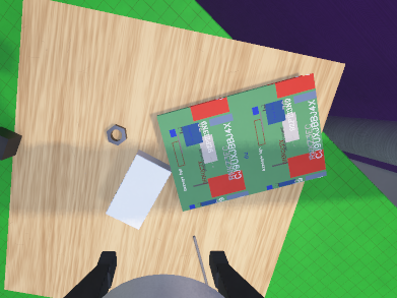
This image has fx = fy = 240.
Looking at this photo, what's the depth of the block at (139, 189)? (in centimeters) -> 31.8
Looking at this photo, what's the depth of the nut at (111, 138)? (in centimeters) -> 32.0
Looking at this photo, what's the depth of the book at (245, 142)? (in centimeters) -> 33.8
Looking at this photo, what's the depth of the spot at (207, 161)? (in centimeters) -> 33.5
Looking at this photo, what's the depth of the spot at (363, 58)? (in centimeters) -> 63.9
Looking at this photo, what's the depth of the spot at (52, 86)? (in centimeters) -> 30.2
